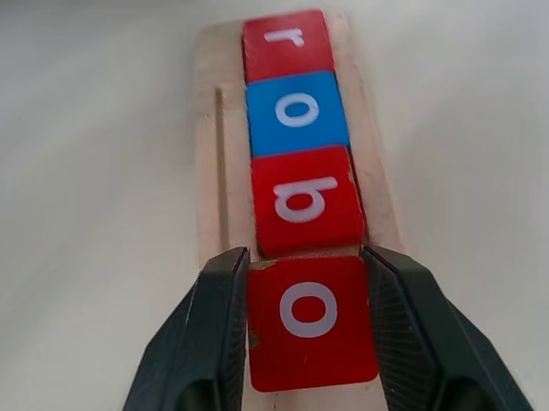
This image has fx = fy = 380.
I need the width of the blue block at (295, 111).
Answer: ~3.1cm
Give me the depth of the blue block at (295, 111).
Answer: ~12.2cm
